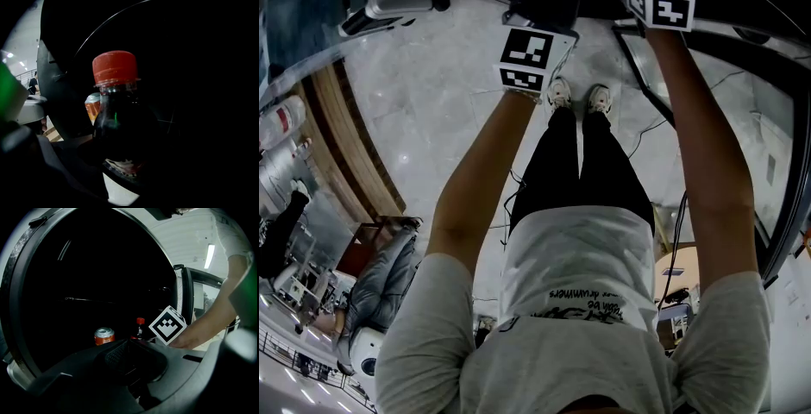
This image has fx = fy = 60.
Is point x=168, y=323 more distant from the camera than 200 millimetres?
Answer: no
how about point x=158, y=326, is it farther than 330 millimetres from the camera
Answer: no
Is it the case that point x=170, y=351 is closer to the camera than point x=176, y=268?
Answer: yes
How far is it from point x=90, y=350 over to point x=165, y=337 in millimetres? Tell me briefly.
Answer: About 152 millimetres apart.
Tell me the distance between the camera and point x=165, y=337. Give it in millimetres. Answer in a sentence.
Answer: It's about 126 millimetres away.
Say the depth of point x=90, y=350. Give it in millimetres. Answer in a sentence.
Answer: I'd say 62 millimetres.
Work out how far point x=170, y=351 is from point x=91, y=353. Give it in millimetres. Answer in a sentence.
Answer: I get 98 millimetres.
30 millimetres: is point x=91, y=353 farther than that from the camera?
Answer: yes
